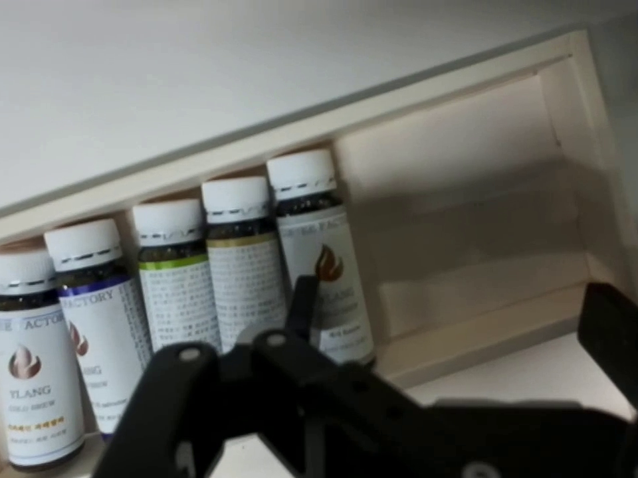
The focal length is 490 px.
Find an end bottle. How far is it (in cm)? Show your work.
Position in the image: (326, 245)
Opposite edges: (286, 267), (354, 253)
Size in pixels = √((354 - 286)² + (267 - 253)²) = 69 px
Real size ≈ 2.4 cm
Depth = focal length · real size / size in pixels = 490 · 2.4 / 69 = 17.0 cm
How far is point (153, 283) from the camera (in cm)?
16.9
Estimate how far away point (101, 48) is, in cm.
17.2
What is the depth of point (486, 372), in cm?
19.4
